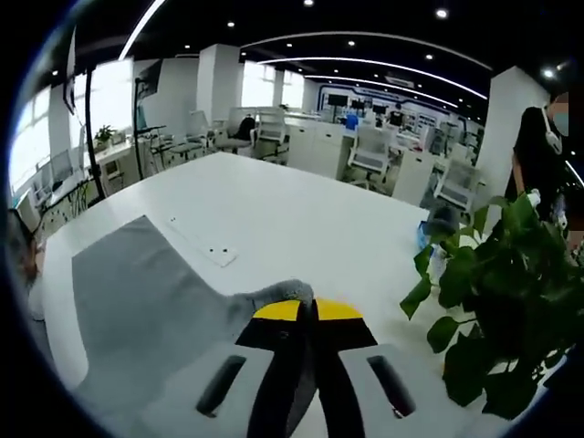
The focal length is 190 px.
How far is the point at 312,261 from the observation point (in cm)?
41.9

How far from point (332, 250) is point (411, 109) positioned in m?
6.948

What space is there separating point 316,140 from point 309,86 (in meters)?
4.944

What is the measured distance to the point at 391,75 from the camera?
448.9 centimetres

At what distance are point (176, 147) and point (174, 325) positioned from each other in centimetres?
321.6

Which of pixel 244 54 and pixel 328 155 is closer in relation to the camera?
pixel 328 155

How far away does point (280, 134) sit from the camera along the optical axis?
265.1cm

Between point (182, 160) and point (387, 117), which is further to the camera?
point (387, 117)

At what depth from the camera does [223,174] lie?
789mm

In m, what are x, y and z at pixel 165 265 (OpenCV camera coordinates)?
(-0.306, 0.119, 0.340)

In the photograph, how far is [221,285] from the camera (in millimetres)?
333

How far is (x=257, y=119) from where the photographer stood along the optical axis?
2.630 m

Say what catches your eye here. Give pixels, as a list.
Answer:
- plant (511, 302)

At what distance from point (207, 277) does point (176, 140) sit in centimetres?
344.0

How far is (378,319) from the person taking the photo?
297mm

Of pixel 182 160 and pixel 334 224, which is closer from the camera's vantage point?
pixel 334 224

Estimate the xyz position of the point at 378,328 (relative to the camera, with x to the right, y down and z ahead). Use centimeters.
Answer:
(13.6, 20.7, 28.2)

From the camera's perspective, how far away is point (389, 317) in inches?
11.85
